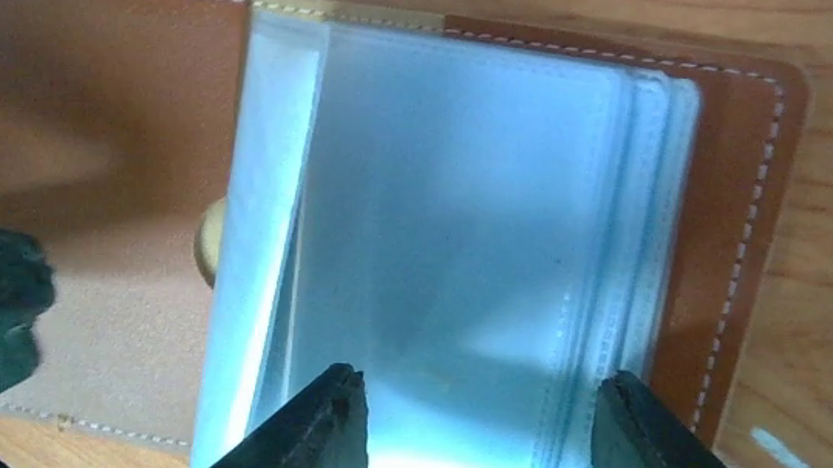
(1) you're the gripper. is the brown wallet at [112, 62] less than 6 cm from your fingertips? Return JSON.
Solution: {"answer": false}
